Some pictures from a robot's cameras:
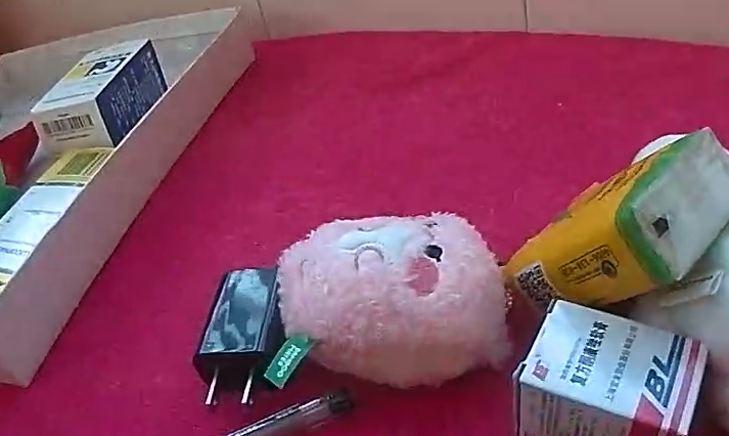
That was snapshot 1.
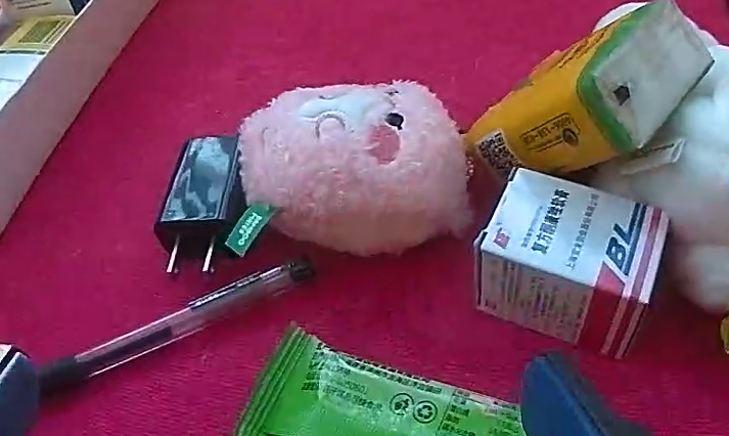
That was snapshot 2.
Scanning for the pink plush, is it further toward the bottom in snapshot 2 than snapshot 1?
no
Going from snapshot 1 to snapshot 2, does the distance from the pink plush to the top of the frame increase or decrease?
decrease
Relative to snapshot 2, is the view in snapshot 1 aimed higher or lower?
higher
